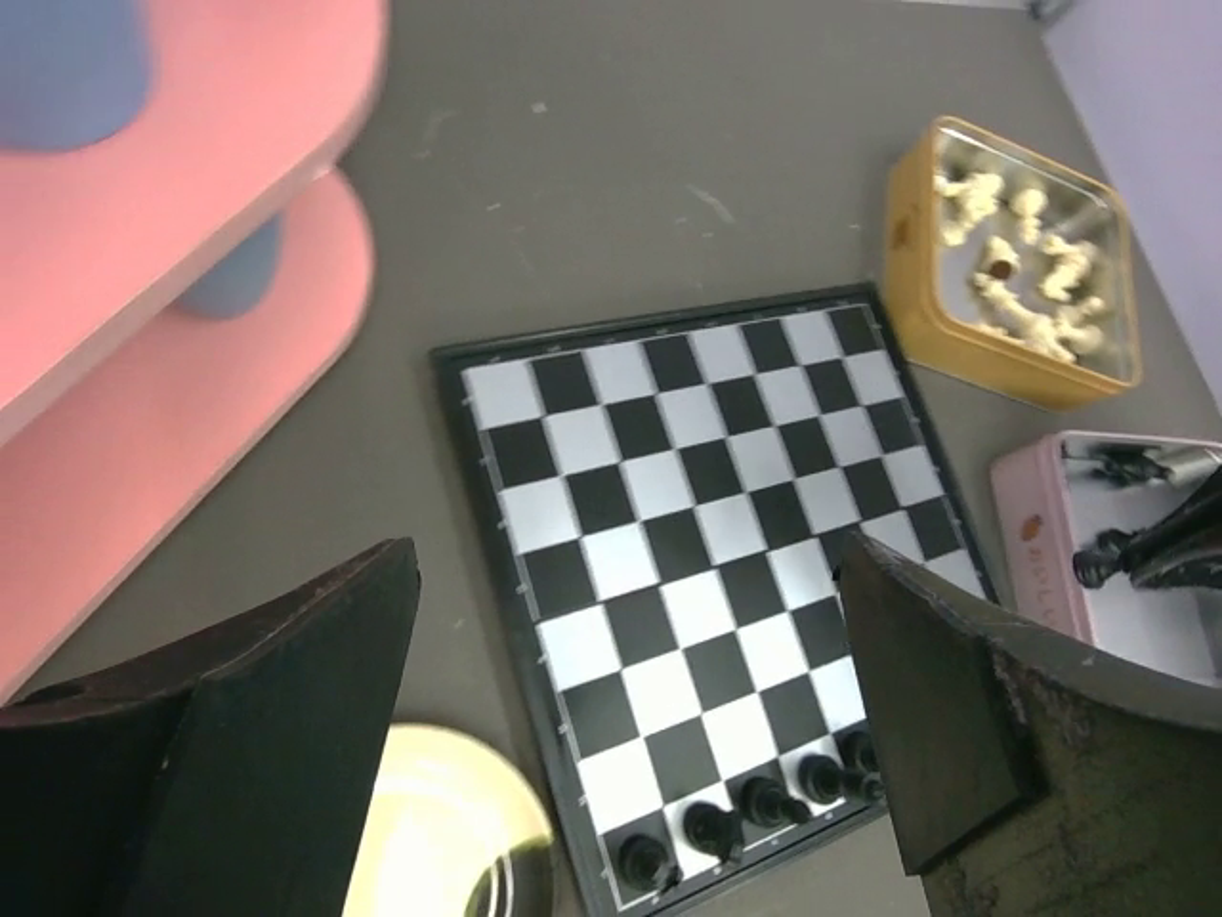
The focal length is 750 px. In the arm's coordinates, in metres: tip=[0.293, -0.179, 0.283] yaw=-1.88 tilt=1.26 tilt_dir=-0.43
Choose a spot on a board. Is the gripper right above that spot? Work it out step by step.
Board: pixel (673, 469)
Going straight down, the gripper lands at: (461, 672)
Gap right in the image ≈ 0.109 m
Gap up in the image ≈ 0.116 m
Image right, in the arm's axes = (cos(yaw), sin(yaw)) = (cos(-1.88), sin(-1.88)) = (-0.304, -0.953)
Image up, in the arm's axes = (-sin(yaw), cos(yaw)) = (0.953, -0.304)
Move = gap right × image right + gap up × image up = 0.109 × (-0.304, -0.953) + 0.116 × (0.953, -0.304) = (0.077, -0.139) m
New position = tip + move = (0.293, -0.179) + (0.077, -0.139) = (0.370, -0.318) m
Length of the move = √(0.077² + (-0.139)²) = 0.159 m
Lined up (within 0.02 m)? 0.159 ≥ 0.02, so no
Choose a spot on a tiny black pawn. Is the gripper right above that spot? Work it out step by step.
Tiny black pawn: pixel (715, 831)
Going straight down, the gripper lands at: (461, 672)
Gap right in the image ≈ 0.121 m
Gap up in the image ≈ -0.075 m
Image right, in the arm's axes = (cos(yaw), sin(yaw)) = (cos(-1.88), sin(-1.88)) = (-0.304, -0.953)
Image up, in the arm's axes = (-sin(yaw), cos(yaw)) = (0.953, -0.304)
Move = gap right × image right + gap up × image up = 0.121 × (-0.304, -0.953) + (-0.075) × (0.953, -0.304) = (-0.108, -0.093) m
New position = tip + move = (0.293, -0.179) + (-0.108, -0.093) = (0.185, -0.272) m
Length of the move = √((-0.108)² + (-0.093)²) = 0.143 m
Lined up (within 0.02 m)? 0.143 ≥ 0.02, so no
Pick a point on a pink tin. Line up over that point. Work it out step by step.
Pink tin: pixel (1054, 507)
Going straight down, the gripper lands at: (461, 672)
Gap right in the image ≈ 0.365 m
Gap up in the image ≈ 0.109 m
Image right, in the arm's axes = (cos(yaw), sin(yaw)) = (cos(-1.88), sin(-1.88)) = (-0.304, -0.953)
Image up, in the arm's axes = (-sin(yaw), cos(yaw)) = (0.953, -0.304)
Move = gap right × image right + gap up × image up = 0.365 × (-0.304, -0.953) + 0.109 × (0.953, -0.304) = (-0.007, -0.381) m
New position = tip + move = (0.293, -0.179) + (-0.007, -0.381) = (0.286, -0.560) m
Length of the move = √((-0.007)² + (-0.381)²) = 0.381 m
Lined up before moving (within 0.02 m)? 0.381 ≥ 0.02, so no
